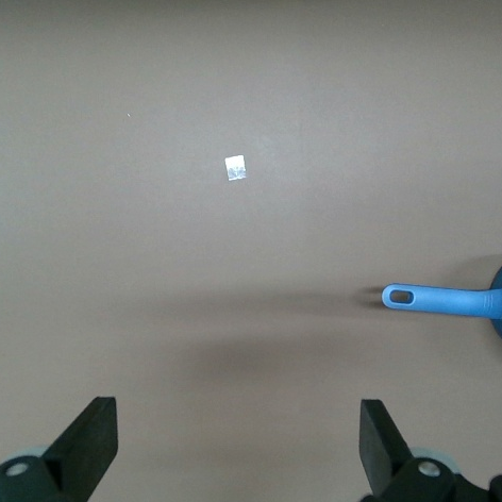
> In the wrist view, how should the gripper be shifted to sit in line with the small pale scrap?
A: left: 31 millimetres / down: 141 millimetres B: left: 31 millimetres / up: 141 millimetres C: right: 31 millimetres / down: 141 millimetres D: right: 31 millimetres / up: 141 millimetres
B
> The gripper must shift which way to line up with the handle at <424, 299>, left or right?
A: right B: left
A
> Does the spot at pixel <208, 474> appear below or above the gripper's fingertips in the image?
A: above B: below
B
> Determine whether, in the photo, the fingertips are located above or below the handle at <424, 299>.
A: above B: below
B
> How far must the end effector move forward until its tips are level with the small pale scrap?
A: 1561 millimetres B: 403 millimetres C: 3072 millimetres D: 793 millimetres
B
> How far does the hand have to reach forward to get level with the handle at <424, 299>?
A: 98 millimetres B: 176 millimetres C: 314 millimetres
C
